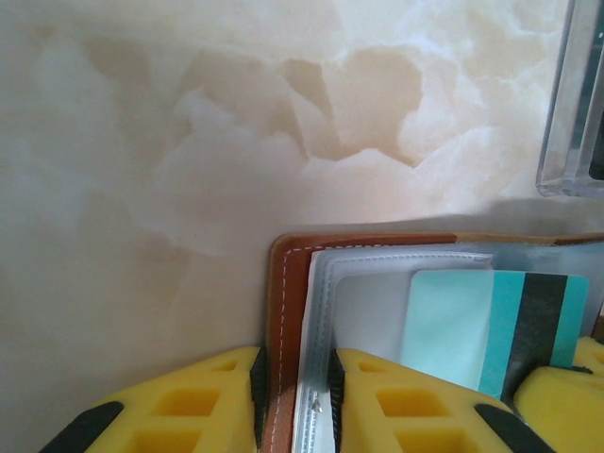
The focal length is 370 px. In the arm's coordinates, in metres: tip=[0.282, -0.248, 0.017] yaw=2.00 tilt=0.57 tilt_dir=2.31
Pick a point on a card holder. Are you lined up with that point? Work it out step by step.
Card holder: pixel (286, 283)
Spot straight below the gripper: (298, 365)
Error right in the picture ≈ -0.003 m
Error up in the picture ≈ 0.022 m
Picture right, in the arm's axes = (cos(yaw), sin(yaw)) = (cos(2.00), sin(2.00)) = (-0.416, 0.909)
Picture up, in the arm's axes = (-sin(yaw), cos(yaw)) = (-0.909, -0.416)
Move = error right · picture right + error up · picture up = -0.003 · (-0.416, 0.909) + 0.022 · (-0.909, -0.416) = (-0.019, -0.012) m
Target = tip + move = (0.282, -0.248) + (-0.019, -0.012) = (0.263, -0.260) m
Length of the move = √((-0.019)² + (-0.012)²) = 0.022 m
Lined up (within 0.02 m)? 0.022 ≥ 0.02, so no
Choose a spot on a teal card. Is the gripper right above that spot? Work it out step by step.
Teal card: pixel (453, 321)
Spot straight below the gripper: (298, 365)
Error right in the picture ≈ 0.047 m
Error up in the picture ≈ 0.003 m
Picture right, in the arm's axes = (cos(yaw), sin(yaw)) = (cos(2.00), sin(2.00)) = (-0.416, 0.909)
Picture up, in the arm's axes = (-sin(yaw), cos(yaw)) = (-0.909, -0.416)
Move = error right · picture right + error up · picture up = 0.047 · (-0.416, 0.909) + 0.003 · (-0.909, -0.416) = (-0.022, 0.041) m
Target = tip + move = (0.282, -0.248) + (-0.022, 0.041) = (0.260, -0.207) m
Length of the move = √((-0.022)² + 0.041²) = 0.047 m
Lined up (within 0.02 m)? 0.047 ≥ 0.02, so no
